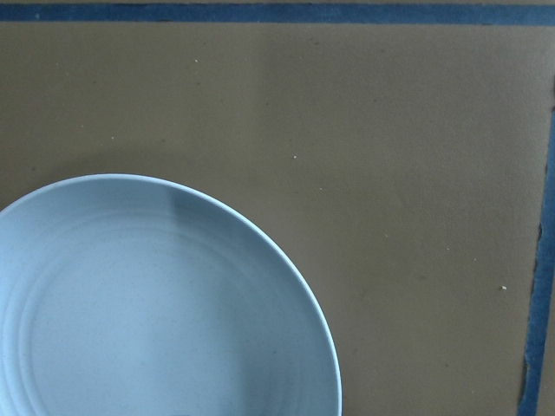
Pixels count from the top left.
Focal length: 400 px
camera range to point column 181, row 230 (m): 0.22
point column 510, row 140 range from camera (m): 0.21
camera depth of point column 175, row 328 (m): 0.23
camera-to-point column 321, row 216 distance (m): 0.22
point column 5, row 14 observed depth (m): 0.23
camera range to point column 277, row 328 (m): 0.22
dist point column 181, row 230 to point column 5, row 14 (m): 0.16
